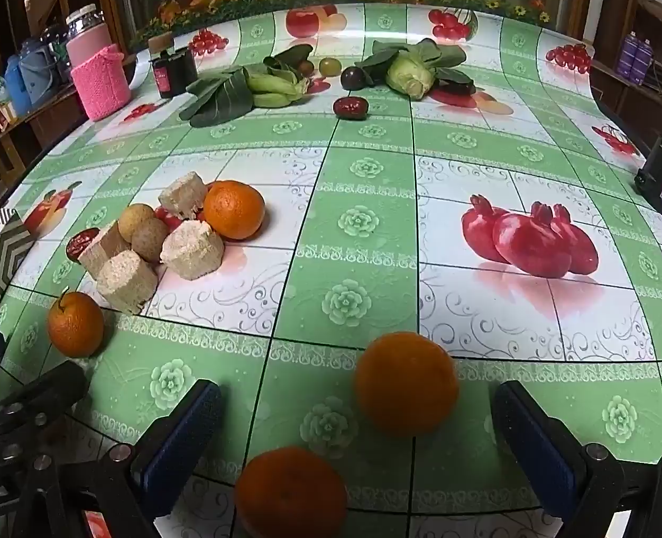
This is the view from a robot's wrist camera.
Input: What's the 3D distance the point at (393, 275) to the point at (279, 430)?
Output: Roughly 3.2 inches
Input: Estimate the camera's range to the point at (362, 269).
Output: Roughly 5.8 inches
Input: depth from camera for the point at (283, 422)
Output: Roughly 4.2 inches
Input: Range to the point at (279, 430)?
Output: Roughly 4.1 inches
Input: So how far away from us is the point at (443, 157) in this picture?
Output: Roughly 8.0 inches
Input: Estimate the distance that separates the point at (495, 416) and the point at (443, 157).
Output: Roughly 6.6 inches
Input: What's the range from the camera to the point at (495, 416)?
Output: Roughly 3.9 inches
